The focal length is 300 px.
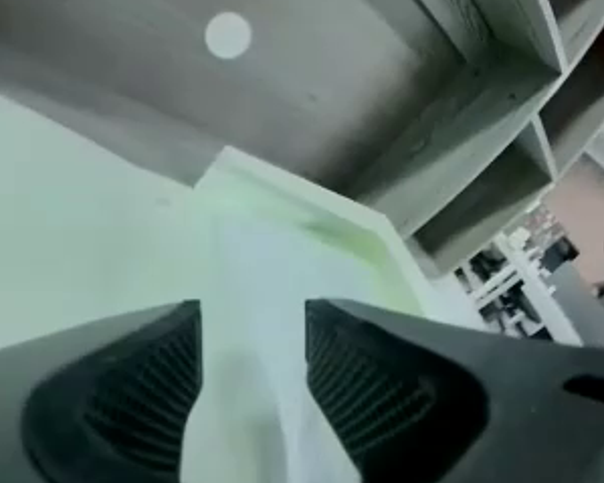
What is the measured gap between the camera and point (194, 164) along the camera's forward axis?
0.916 ft

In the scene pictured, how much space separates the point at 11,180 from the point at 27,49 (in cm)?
19.0

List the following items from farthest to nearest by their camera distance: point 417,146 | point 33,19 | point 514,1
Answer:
1. point 417,146
2. point 514,1
3. point 33,19

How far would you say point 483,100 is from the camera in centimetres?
35.3

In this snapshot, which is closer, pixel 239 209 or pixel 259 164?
pixel 259 164

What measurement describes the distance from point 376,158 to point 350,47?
197mm

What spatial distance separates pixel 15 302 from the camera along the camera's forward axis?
0.111 meters

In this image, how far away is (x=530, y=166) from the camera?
1.630 feet

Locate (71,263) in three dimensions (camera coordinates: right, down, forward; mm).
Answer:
(-124, 19, 143)

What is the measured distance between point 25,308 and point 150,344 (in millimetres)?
102

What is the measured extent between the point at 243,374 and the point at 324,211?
6.60 inches

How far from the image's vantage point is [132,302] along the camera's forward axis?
162 millimetres

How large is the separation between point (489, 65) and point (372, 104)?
0.177 metres

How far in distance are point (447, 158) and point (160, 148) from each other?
13.99 inches

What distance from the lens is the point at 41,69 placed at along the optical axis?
0.199 m

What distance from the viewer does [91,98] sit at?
9.07 inches

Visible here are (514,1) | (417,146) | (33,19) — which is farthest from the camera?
(417,146)

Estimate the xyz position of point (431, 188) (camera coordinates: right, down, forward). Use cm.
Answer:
(17.5, -6.4, 39.9)

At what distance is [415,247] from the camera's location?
0.597 metres

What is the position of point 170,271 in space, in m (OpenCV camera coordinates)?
(-0.085, 0.023, 0.193)

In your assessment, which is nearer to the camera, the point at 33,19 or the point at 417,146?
the point at 33,19

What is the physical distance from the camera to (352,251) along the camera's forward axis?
360 mm

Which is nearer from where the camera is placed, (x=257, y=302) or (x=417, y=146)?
(x=257, y=302)
